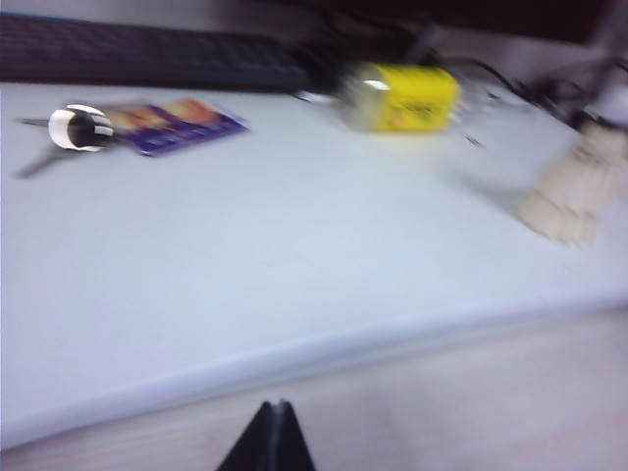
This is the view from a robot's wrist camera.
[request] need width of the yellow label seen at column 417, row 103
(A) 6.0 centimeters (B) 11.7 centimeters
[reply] (A) 6.0 centimeters
